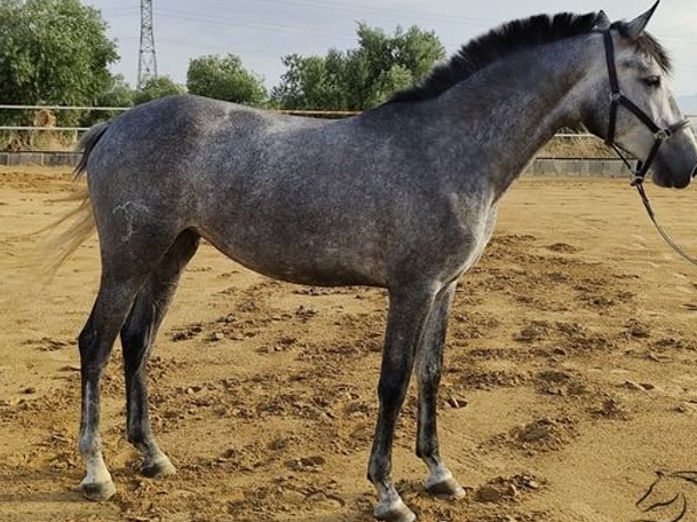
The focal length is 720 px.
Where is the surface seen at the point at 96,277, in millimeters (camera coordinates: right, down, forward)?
(-2896, 189, 8360)

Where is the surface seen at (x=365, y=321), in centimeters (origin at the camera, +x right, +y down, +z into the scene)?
(16, 56, 684)

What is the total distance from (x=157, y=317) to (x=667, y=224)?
10.4 metres

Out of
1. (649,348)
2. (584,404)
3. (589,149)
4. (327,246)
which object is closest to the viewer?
(327,246)

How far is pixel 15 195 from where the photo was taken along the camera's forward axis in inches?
576

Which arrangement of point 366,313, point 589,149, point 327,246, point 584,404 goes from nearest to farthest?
point 327,246 < point 584,404 < point 366,313 < point 589,149

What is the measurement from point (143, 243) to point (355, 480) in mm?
1659

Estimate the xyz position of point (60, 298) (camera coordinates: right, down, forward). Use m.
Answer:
(-2.97, 0.38, 7.49)

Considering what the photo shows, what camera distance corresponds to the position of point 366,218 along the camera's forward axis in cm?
342

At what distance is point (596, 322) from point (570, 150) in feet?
56.5

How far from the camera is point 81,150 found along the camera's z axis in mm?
4103

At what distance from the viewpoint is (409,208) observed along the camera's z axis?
11.1 feet

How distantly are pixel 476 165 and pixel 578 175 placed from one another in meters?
17.9

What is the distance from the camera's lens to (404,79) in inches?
1127

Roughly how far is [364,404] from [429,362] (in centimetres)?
106

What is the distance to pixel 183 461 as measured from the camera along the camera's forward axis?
406 centimetres

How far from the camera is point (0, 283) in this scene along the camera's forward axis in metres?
7.94

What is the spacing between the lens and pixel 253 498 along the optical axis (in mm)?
3645

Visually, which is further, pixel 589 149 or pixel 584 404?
pixel 589 149

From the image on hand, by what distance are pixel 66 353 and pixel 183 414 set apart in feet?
5.47

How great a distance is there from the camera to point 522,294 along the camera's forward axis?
773 centimetres

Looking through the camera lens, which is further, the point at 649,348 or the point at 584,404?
the point at 649,348

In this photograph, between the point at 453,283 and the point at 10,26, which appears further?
the point at 10,26
